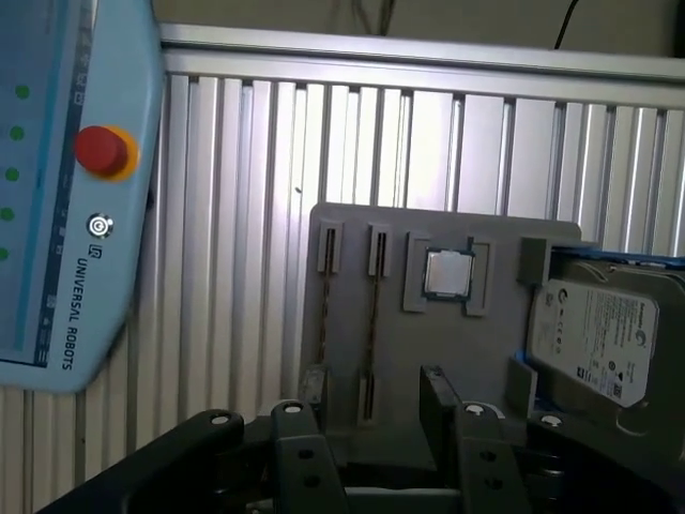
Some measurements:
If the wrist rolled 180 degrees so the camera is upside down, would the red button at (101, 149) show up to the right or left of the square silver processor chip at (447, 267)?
right
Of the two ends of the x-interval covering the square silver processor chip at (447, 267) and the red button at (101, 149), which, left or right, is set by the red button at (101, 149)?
left
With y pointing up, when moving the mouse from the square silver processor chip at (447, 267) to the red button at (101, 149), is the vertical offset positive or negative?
positive
